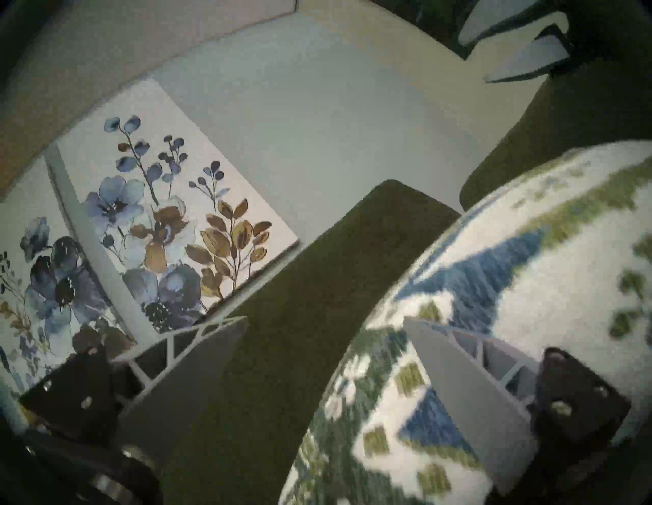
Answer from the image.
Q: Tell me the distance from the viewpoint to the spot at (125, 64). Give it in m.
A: 1.031 meters.
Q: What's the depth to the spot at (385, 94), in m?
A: Approximately 1.354 meters.
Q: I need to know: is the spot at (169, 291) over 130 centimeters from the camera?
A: no
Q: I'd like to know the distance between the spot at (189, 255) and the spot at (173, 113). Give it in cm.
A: ~72.9 centimeters
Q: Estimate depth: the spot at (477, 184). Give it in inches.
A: Maybe 19.1 inches.
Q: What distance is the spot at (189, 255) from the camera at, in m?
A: I'd estimate 0.882 meters.
